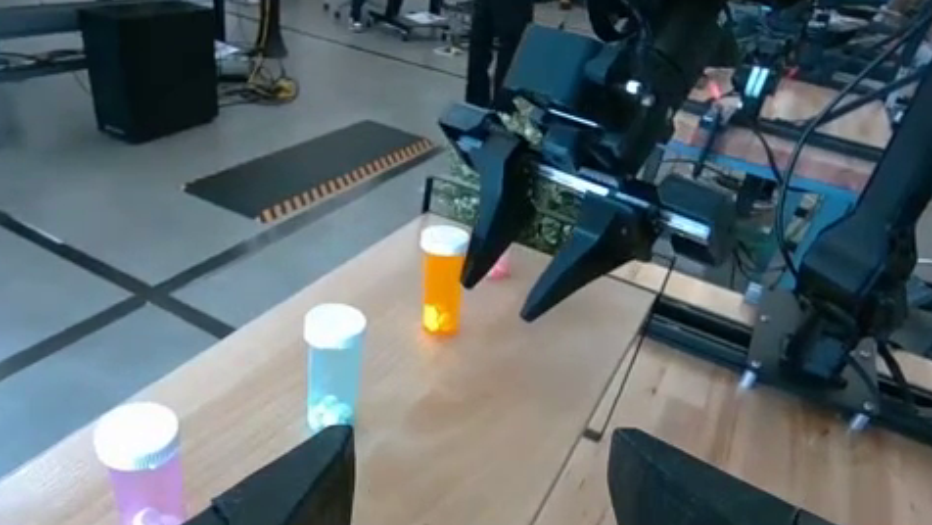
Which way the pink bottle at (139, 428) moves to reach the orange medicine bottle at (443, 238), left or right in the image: right.
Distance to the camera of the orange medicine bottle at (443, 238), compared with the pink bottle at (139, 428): farther.
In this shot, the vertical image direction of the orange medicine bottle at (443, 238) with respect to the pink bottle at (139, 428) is up.
